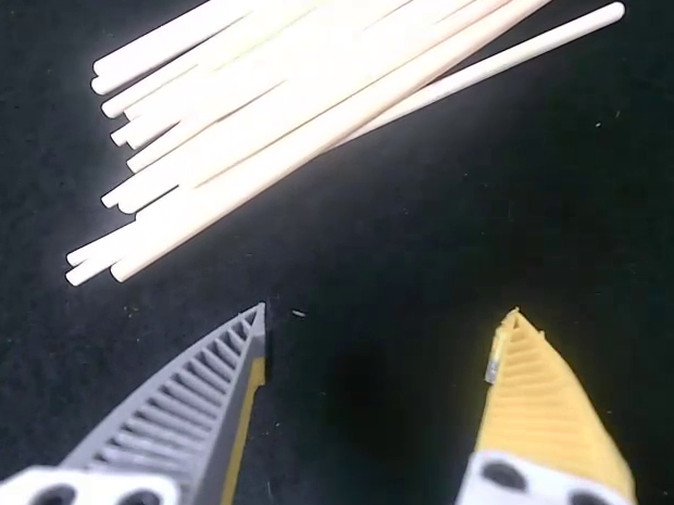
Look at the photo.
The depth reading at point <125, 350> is 15.4 centimeters.
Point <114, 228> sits 16.3 centimeters from the camera.
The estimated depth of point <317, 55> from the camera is 16.4 centimeters.
